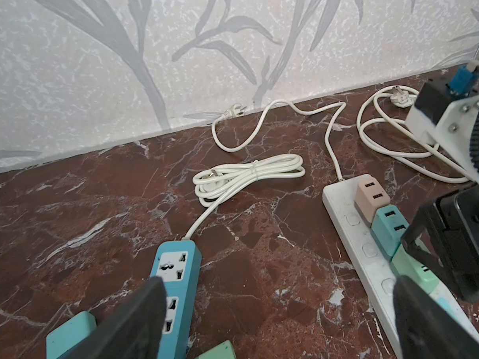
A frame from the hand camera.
Which way should I jog the tool to line it up with the blue power strip, left or right?
Answer: left
lateral delta fingertips to the beige plug
No need to be exact. Don't use digits.
Answer: right eleven centimetres
What depth would a depth sensor at the camera report for the beige plug? No need to be exact. Don't use digits.
Answer: thirty-two centimetres
